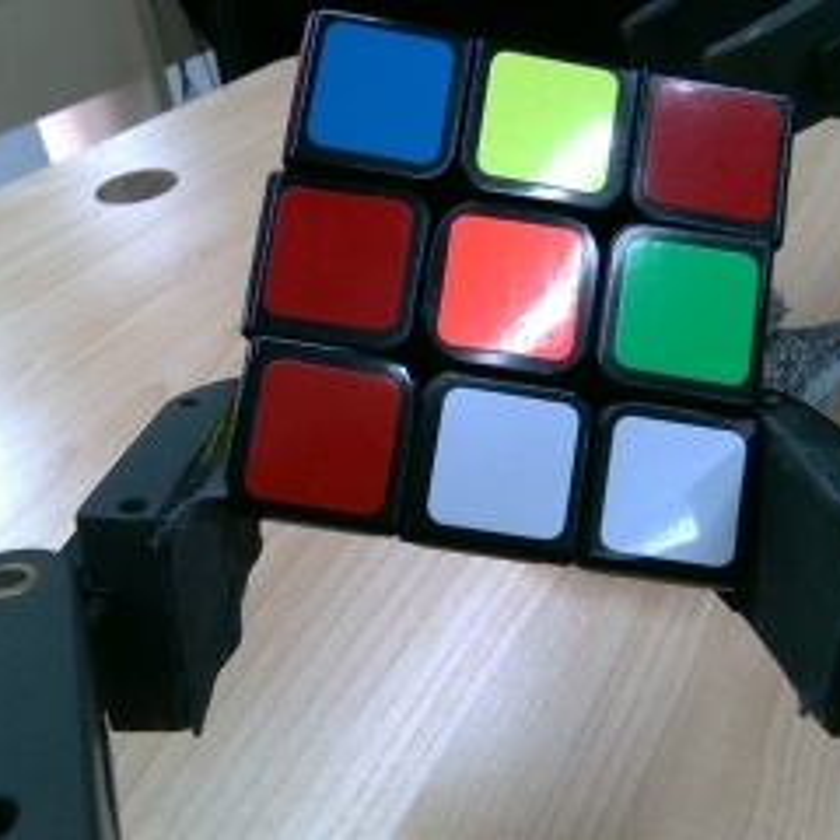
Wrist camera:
Input: For a 3 cm opening, is the colour cube narrow enough?
A: Yes B: No
Output: B
